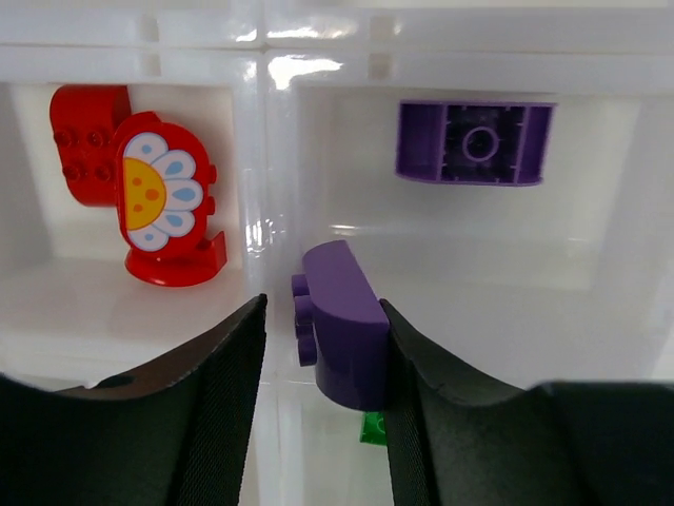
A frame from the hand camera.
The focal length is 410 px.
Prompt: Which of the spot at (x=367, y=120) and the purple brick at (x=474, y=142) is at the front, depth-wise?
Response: The purple brick at (x=474, y=142).

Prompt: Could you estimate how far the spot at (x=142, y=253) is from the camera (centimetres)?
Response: 19.3 cm.

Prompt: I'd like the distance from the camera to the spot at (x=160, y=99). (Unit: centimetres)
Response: 20.3 cm.

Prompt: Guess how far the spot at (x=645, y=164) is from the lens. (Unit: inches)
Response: 7.4 in.

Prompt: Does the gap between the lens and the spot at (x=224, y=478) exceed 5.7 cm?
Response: Yes.

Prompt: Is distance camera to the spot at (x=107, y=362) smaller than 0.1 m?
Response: No.

